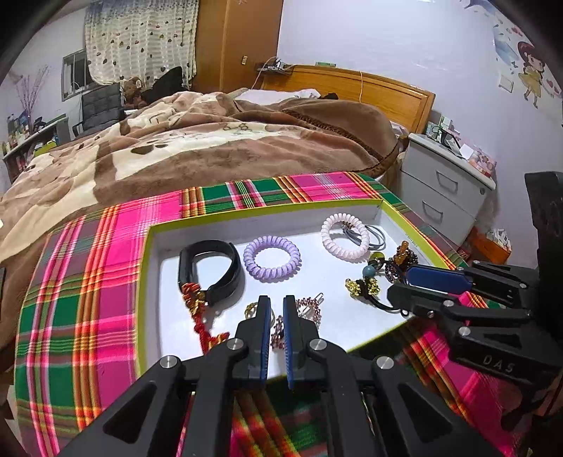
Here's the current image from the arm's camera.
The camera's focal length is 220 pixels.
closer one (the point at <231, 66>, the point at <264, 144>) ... the point at <264, 144>
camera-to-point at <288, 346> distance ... 0.084 metres
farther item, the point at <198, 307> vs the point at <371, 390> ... the point at <198, 307>
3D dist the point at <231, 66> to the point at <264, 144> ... 1.452 metres
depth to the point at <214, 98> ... 1.001 metres
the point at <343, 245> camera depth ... 0.234 metres
